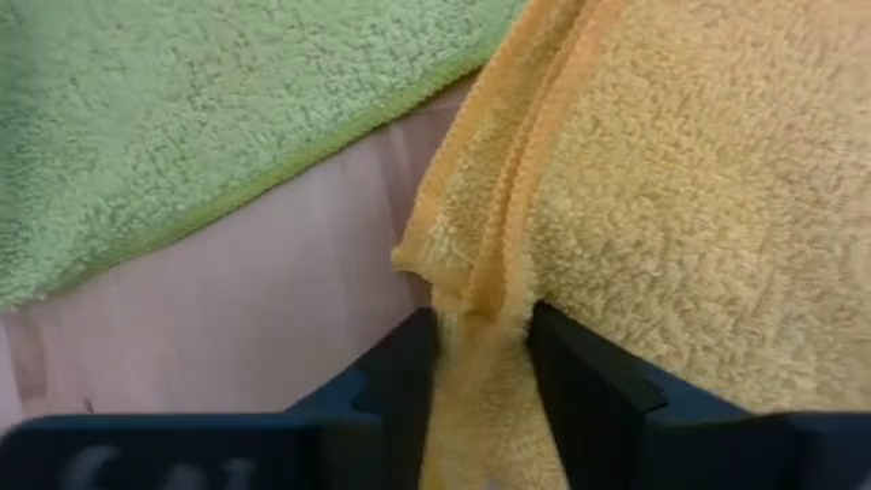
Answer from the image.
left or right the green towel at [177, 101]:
left
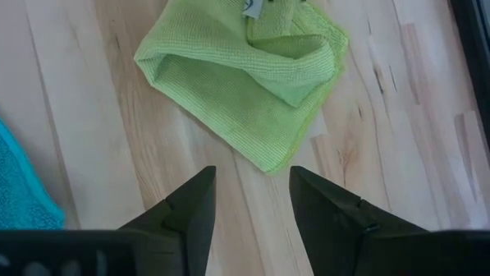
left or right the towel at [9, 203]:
left
